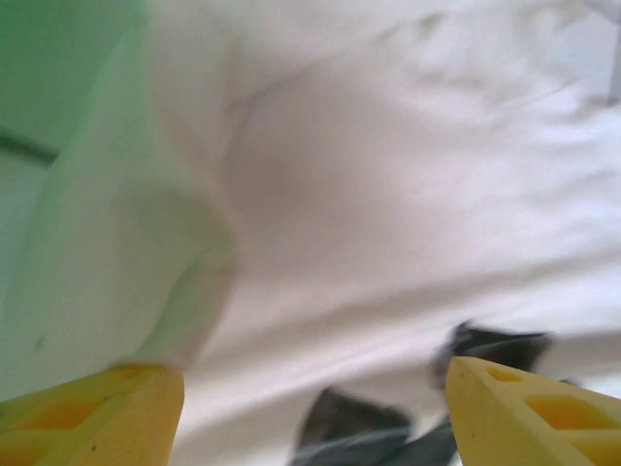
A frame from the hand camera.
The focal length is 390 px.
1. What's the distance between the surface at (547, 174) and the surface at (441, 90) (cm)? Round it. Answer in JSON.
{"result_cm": 7}
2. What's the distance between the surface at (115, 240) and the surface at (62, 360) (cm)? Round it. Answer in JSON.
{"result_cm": 4}
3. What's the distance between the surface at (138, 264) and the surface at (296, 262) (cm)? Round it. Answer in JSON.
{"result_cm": 6}
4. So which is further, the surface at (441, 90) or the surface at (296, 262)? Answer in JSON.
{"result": "surface at (441, 90)"}
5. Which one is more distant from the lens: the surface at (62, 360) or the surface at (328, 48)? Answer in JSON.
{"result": "surface at (328, 48)"}
